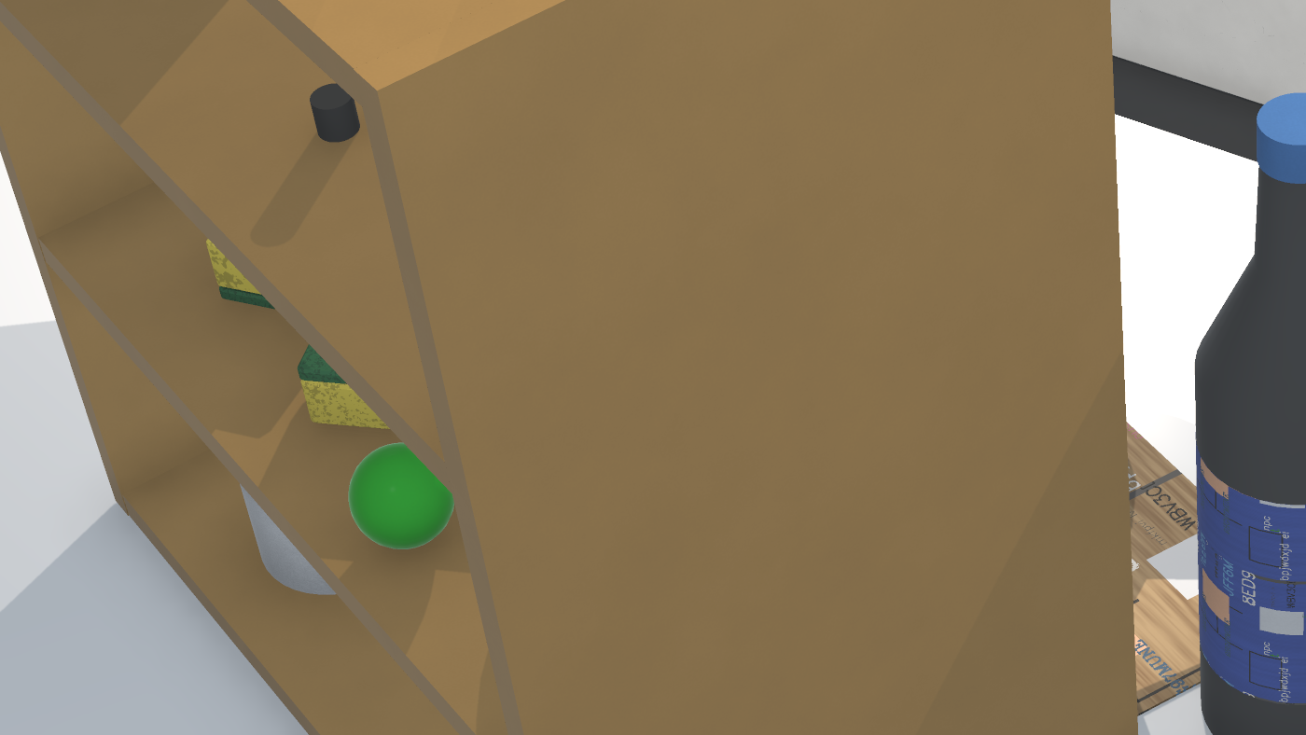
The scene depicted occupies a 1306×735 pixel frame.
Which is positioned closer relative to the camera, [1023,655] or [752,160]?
[752,160]

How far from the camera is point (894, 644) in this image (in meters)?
1.157

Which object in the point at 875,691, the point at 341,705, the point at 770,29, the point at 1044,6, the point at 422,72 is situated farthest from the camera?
the point at 341,705

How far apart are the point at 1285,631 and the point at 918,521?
0.610ft

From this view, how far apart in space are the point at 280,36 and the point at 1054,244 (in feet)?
1.000

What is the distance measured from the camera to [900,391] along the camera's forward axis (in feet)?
3.559

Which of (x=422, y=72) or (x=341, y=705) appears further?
(x=341, y=705)

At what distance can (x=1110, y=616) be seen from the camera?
1225mm

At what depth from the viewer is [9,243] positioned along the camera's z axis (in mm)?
1651

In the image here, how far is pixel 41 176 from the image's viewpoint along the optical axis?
4.449 feet

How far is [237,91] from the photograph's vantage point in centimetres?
116.6

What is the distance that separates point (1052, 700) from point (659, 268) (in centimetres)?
32.9

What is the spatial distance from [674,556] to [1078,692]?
9.65 inches

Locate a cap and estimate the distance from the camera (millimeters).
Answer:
[334, 113], 1126 millimeters

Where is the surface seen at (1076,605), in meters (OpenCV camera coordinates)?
(0.161, 0.090, 1.209)

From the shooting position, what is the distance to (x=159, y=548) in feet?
4.774

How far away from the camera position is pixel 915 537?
1.131 m

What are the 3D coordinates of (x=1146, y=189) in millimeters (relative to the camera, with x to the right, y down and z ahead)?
(243, -87, 1567)
